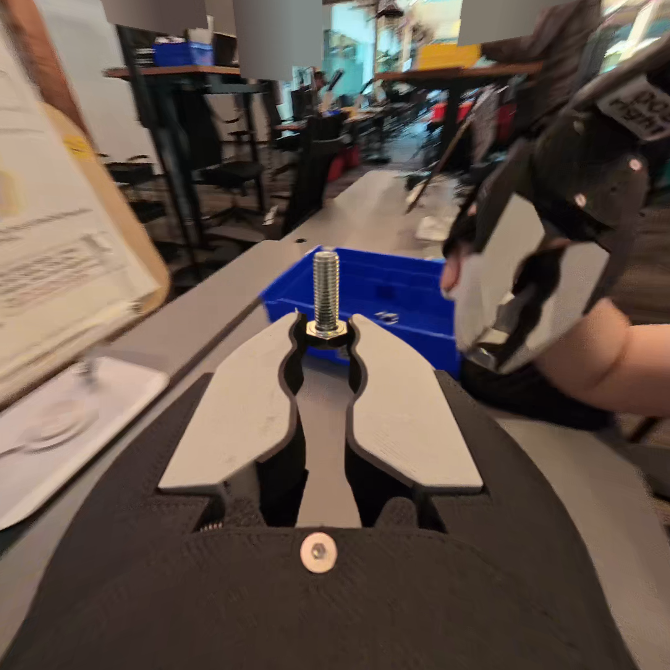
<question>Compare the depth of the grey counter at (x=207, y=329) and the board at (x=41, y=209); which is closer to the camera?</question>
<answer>the board</answer>
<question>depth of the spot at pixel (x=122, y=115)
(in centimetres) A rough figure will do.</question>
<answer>434 centimetres</answer>
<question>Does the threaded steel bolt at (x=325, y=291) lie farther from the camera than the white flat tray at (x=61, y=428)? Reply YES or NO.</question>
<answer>NO</answer>
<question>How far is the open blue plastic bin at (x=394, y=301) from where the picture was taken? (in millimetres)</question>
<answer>596 millimetres</answer>
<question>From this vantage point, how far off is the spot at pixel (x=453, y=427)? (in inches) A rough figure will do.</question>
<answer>3 inches</answer>
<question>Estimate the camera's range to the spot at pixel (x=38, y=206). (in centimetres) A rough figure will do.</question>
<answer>29 centimetres</answer>
